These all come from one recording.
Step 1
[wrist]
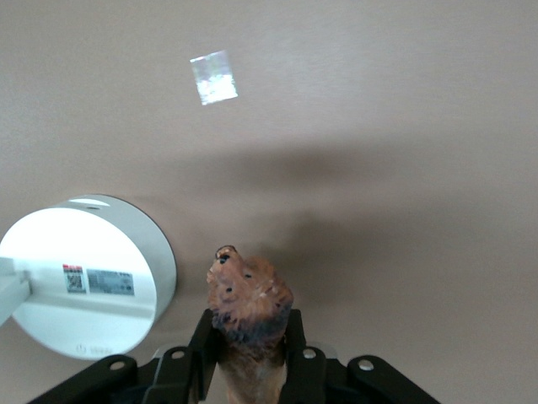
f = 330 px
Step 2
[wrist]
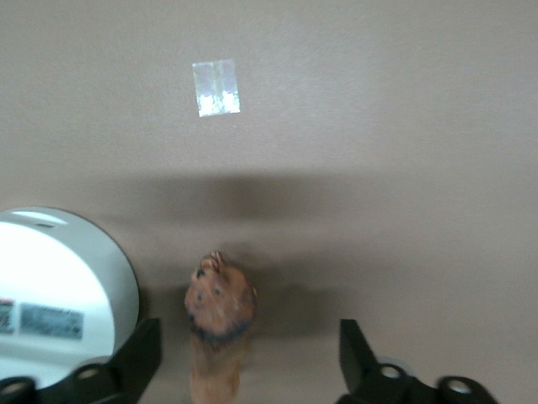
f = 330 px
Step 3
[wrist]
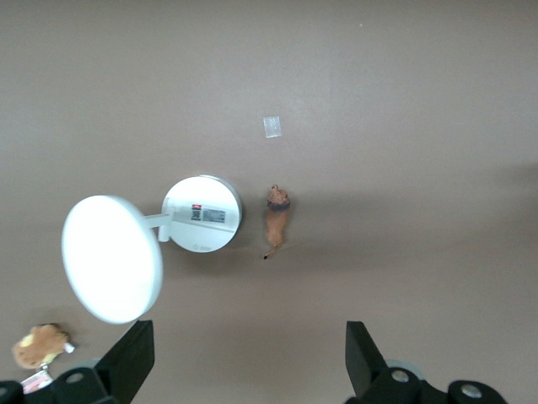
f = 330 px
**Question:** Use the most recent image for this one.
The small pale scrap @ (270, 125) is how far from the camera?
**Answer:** 498 millimeters

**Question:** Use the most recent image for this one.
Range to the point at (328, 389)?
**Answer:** 565 millimeters

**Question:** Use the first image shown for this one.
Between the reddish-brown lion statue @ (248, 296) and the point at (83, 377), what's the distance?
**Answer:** 61 millimeters

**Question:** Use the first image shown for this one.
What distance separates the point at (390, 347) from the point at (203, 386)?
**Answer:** 183 millimeters

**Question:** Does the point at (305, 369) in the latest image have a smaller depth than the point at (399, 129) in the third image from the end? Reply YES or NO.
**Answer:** NO

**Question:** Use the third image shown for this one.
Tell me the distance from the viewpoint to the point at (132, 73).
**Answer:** 492 millimeters

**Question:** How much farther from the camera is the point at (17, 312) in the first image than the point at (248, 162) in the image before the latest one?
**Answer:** 38 millimeters

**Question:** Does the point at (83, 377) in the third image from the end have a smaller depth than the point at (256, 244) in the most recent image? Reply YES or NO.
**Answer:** YES

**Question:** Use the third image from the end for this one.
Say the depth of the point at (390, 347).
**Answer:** 256 millimeters

